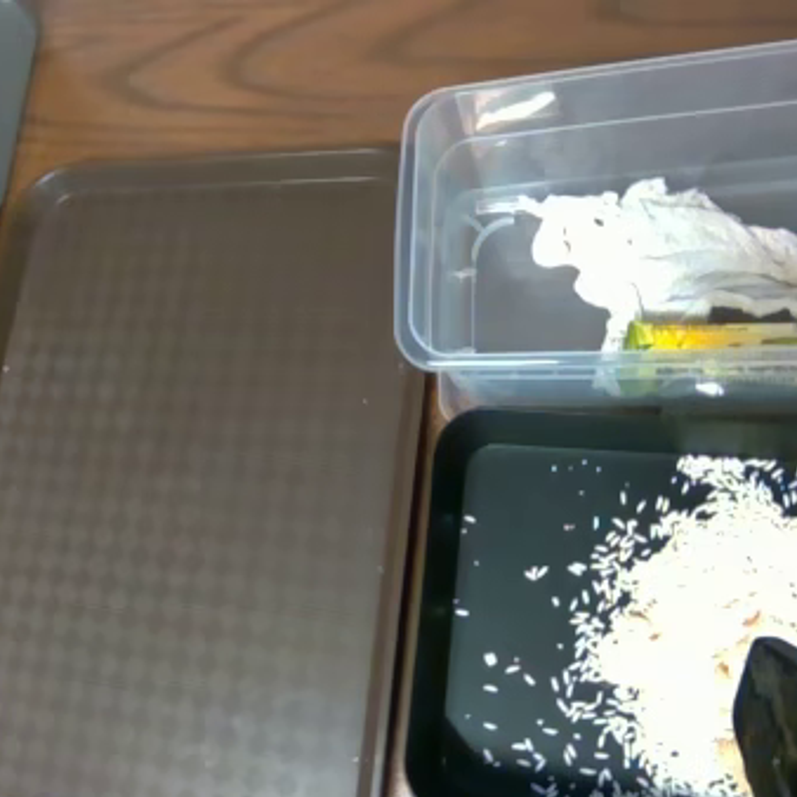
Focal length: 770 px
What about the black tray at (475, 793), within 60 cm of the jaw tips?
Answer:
yes
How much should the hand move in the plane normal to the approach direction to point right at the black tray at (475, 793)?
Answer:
right by 5.9 cm, down by 24.0 cm
